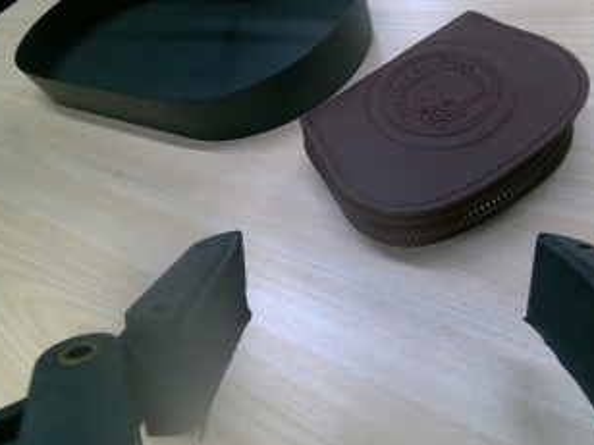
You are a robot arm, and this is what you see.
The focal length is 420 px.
Which is closest to the camera between the brown zip pouch and the black oval tray?
The brown zip pouch.
Judging by the image, how wide do you think the brown zip pouch is?
Around 4.3 in.
How far off is the black oval tray @ 207,70 from the brown zip pouch @ 442,135?
Around 7.6 in.
